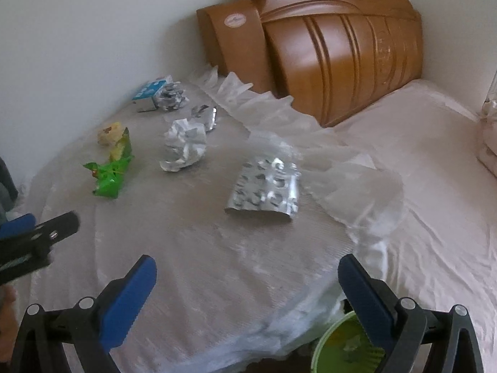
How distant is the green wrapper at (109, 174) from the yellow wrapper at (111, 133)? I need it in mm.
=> 174
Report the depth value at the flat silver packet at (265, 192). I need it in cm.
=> 23
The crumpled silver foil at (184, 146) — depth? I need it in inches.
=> 12
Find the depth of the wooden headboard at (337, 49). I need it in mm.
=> 559
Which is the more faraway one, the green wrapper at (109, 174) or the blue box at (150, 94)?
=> blue box
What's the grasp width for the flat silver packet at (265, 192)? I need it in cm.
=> 7
